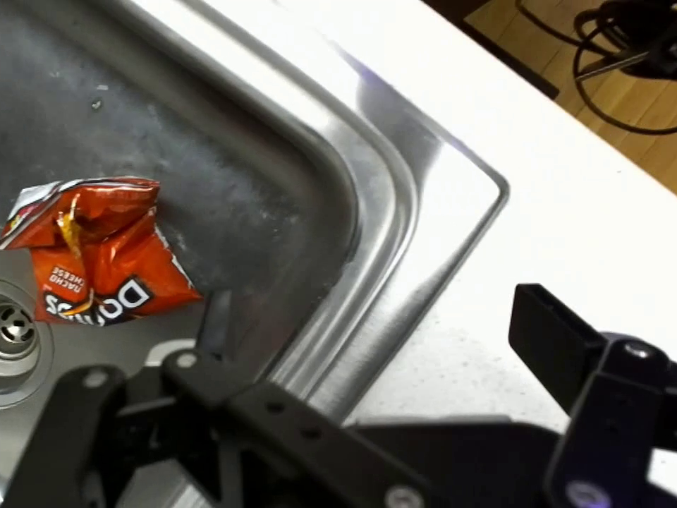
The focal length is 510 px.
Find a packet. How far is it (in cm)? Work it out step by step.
Position in the image: (110, 276)
Endpoints: (73, 181), (108, 324)
Size in the image = sqrt((108 - 73)^2 + (324 - 181)^2) = 147 px
Actual size: about 10.5 cm
Distance from the camera = focal length * actual size / size in the image = 510 * 10.5 / 147 = 36.4 cm
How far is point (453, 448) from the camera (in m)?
0.086
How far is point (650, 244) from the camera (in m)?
0.270
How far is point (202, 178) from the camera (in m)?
0.389
